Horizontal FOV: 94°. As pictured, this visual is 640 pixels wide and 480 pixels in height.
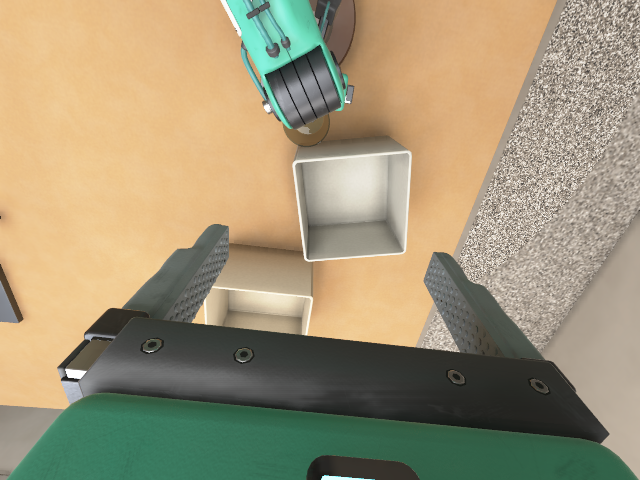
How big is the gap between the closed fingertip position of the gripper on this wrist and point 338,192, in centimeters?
53.2

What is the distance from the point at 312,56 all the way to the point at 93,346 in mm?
306

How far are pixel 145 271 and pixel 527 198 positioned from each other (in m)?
1.662

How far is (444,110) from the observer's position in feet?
1.998

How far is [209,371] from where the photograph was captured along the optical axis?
0.064m

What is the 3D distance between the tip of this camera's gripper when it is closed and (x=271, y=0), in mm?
234

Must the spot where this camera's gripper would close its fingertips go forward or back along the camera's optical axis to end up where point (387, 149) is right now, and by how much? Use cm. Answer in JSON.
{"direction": "forward", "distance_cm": 34.1}

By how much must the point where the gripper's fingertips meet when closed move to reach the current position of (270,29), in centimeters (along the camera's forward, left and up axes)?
(10.1, 5.0, 19.6)

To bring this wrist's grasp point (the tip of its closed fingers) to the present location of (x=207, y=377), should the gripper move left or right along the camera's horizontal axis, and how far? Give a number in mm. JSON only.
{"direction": "left", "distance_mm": 29}

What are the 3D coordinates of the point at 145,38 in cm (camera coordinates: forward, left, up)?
(54.4, 31.9, 36.8)

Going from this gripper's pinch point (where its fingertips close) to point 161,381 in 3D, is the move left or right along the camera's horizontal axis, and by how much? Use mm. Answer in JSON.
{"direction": "left", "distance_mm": 38}

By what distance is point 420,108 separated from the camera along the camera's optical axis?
60.7 centimetres

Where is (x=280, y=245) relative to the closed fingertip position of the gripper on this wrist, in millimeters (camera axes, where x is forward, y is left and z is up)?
(586, 105, -6)

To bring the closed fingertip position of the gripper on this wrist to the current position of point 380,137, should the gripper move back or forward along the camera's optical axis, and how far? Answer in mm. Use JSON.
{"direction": "forward", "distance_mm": 446}

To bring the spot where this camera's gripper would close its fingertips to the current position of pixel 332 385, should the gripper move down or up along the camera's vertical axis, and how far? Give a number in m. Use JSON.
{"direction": "down", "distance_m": 0.024}

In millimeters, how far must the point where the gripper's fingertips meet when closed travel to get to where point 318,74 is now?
217

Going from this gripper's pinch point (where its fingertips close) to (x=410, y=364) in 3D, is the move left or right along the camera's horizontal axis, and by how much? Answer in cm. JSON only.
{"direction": "right", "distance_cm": 1.7}

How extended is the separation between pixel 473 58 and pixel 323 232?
451 millimetres

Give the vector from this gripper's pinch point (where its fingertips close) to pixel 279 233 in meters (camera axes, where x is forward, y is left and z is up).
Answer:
(0.570, 0.106, 0.024)

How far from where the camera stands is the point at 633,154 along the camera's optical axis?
4.518 feet
